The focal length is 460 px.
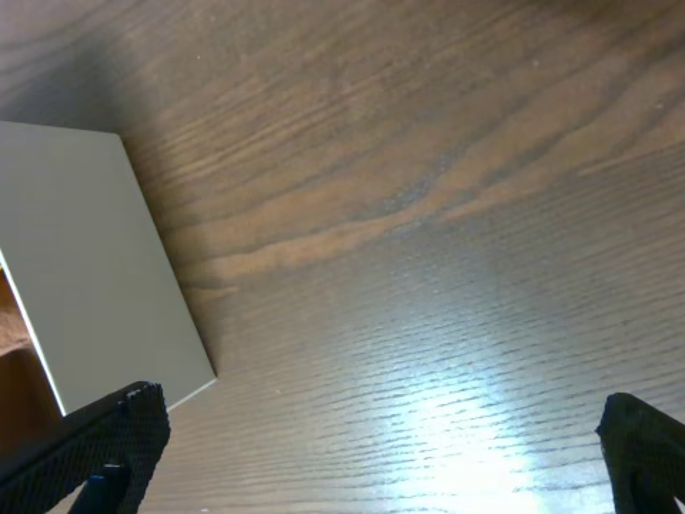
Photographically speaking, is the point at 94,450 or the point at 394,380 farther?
the point at 394,380

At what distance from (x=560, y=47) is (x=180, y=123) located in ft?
0.764

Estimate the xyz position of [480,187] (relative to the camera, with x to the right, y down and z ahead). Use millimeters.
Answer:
(74, -37, 244)

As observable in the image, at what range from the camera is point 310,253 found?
0.289 m

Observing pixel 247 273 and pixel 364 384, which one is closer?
pixel 364 384

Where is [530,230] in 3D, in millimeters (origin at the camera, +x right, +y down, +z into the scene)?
(99, -14, 237)

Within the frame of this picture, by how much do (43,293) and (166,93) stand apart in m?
0.145

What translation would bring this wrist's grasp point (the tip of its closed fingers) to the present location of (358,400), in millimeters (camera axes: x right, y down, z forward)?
(3, 56, 197)

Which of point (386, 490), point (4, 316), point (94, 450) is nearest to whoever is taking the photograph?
point (94, 450)

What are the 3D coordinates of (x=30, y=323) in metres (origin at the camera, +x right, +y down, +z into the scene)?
(-0.155, 0.033, 0.242)

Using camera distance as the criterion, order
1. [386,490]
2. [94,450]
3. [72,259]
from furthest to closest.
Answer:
1. [386,490]
2. [72,259]
3. [94,450]

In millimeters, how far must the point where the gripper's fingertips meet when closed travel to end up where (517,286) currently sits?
174

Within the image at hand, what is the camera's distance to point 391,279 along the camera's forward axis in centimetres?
27.1

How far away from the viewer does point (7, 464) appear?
2.74 inches

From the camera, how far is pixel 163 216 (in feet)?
1.079

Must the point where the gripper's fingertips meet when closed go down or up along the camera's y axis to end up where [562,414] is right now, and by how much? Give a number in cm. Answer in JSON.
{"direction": "down", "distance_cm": 5.2}

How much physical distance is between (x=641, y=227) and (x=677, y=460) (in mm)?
182

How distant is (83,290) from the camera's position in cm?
27.3

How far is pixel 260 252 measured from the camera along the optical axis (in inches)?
11.93

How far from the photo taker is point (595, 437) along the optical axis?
9.40 inches

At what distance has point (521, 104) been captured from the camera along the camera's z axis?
230 mm

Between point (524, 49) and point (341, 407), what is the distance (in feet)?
0.762

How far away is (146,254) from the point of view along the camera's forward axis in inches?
12.61

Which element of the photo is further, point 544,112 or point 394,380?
point 394,380

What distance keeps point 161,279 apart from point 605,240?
276mm

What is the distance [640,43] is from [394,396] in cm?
22.8

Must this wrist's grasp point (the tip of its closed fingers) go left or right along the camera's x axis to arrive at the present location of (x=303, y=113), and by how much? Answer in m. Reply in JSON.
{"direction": "left", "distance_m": 0.030}
